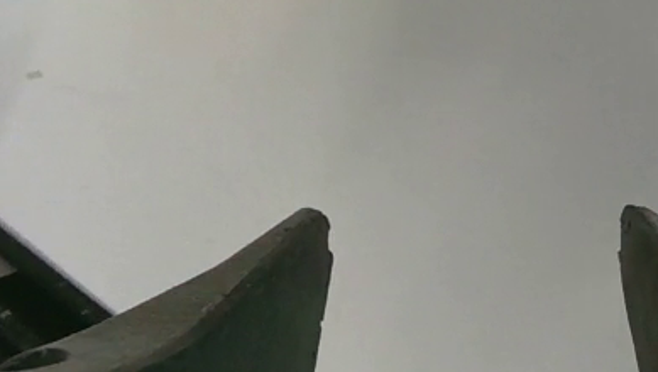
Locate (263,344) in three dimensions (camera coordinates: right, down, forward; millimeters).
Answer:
(-9, 22, 108)

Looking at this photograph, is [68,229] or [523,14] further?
[68,229]

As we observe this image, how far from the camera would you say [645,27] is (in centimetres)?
20.9

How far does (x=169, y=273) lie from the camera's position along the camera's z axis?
309 millimetres

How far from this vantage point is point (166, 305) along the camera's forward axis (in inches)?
4.03

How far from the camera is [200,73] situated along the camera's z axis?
28.8 centimetres

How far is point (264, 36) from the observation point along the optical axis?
0.896ft

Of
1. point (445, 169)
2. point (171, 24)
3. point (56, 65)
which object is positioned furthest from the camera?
point (56, 65)

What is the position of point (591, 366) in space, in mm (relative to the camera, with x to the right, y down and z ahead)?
(87, 60, 233)

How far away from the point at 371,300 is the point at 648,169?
109mm

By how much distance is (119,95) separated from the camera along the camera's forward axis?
0.31 m

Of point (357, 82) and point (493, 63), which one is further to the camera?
point (357, 82)

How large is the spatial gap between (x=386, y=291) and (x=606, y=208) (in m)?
0.09

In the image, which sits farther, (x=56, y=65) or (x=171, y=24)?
(x=56, y=65)

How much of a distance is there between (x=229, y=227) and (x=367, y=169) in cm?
6.3

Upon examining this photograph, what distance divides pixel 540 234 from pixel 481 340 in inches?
1.73

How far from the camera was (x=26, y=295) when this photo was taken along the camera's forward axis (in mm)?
344

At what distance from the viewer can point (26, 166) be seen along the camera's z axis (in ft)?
1.10

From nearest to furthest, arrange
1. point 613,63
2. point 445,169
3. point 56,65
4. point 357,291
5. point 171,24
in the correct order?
point 613,63 < point 445,169 < point 357,291 < point 171,24 < point 56,65

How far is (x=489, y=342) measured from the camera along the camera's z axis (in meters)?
0.25

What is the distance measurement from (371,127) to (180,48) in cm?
8.4

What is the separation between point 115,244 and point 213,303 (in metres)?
0.23

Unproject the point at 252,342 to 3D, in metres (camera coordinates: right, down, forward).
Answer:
(-0.010, 0.021, 0.105)
